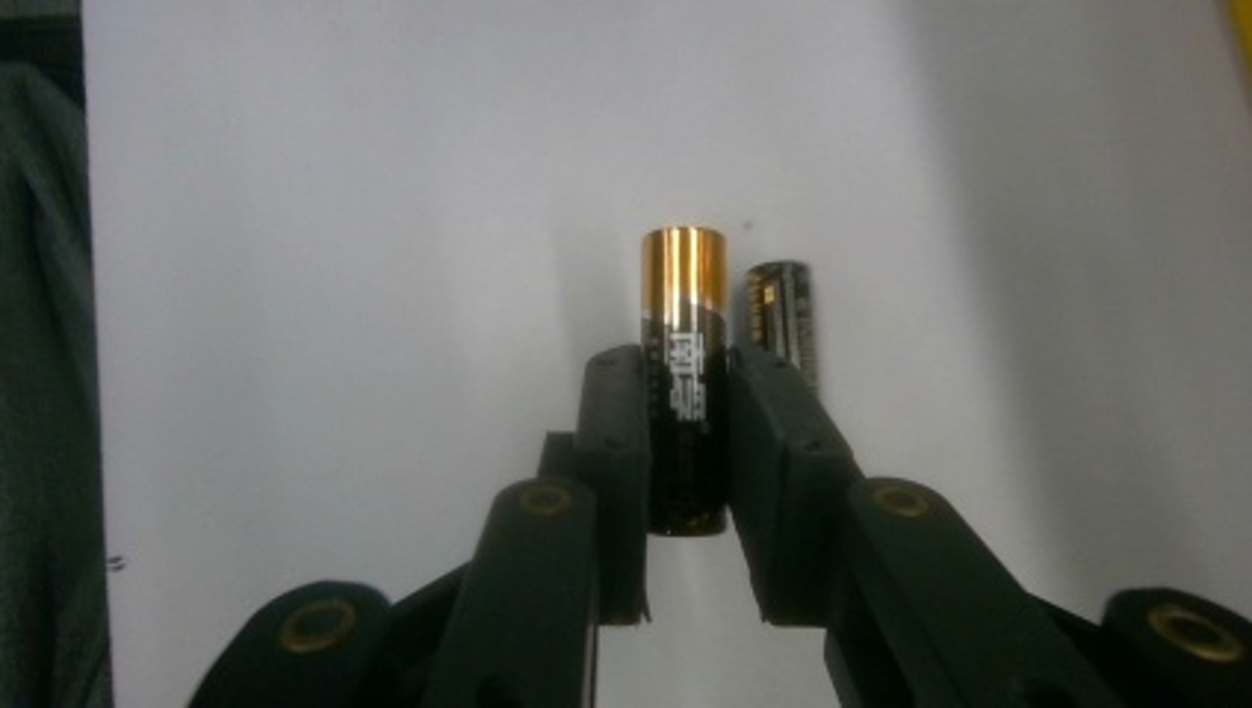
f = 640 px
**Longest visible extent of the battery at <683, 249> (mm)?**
Roughly 46mm at its longest.

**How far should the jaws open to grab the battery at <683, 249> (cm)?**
I'd estimate 1.2cm.

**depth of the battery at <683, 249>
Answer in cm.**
I'd estimate 9.8cm.

